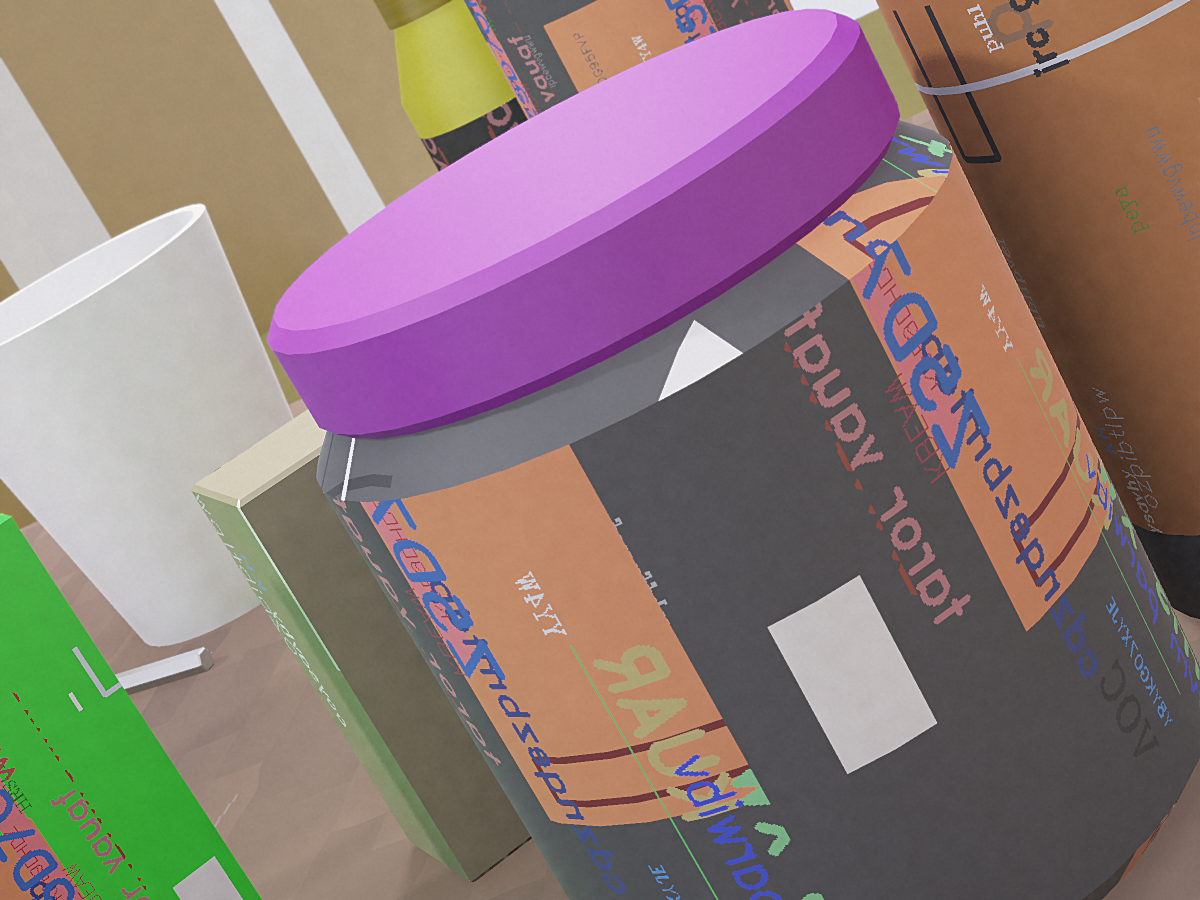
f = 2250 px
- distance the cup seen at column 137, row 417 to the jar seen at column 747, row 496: 12 in
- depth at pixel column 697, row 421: 9 in
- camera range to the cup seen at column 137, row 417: 21 in
